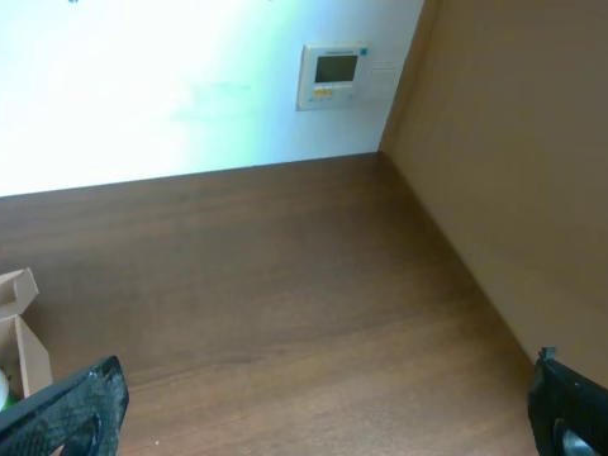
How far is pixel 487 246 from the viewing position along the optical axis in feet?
2.316

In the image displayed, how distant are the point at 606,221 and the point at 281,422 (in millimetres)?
495

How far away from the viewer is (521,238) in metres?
0.634

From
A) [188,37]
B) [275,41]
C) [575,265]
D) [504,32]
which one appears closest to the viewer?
[575,265]

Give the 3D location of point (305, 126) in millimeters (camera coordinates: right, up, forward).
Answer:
(6, 212, 854)

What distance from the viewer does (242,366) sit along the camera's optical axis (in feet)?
1.933

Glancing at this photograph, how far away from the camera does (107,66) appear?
64.8 centimetres

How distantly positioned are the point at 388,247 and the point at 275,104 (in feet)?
1.142

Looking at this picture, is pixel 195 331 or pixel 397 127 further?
pixel 397 127

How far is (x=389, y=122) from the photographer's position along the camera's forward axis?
0.916 metres

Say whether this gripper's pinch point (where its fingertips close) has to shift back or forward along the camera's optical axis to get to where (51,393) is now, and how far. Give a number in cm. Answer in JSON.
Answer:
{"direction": "back", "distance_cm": 1.9}

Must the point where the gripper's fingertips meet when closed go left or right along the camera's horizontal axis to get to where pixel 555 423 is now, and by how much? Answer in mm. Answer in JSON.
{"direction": "right", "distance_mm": 46}

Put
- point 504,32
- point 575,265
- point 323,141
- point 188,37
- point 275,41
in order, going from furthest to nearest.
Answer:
1. point 323,141
2. point 275,41
3. point 188,37
4. point 504,32
5. point 575,265

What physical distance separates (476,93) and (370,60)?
21.7 centimetres

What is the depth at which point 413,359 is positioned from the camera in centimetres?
62.3

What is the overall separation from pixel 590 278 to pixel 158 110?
722mm

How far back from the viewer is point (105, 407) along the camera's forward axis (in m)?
0.089

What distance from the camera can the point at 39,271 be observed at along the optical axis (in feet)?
2.157

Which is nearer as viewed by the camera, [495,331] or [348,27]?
[495,331]

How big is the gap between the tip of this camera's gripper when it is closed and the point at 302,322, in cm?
56.3

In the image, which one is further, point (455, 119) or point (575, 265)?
point (455, 119)

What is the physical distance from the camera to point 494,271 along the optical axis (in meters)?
0.698

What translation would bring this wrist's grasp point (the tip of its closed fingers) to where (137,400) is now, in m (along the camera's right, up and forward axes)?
(-0.220, -0.189, 0.449)

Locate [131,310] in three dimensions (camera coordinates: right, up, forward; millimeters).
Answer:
(-256, -124, 628)

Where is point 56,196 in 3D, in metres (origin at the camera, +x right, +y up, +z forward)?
(-0.445, 0.056, 0.765)

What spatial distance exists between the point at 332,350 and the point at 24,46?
2.030 feet

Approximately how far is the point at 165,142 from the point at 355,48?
0.391 m
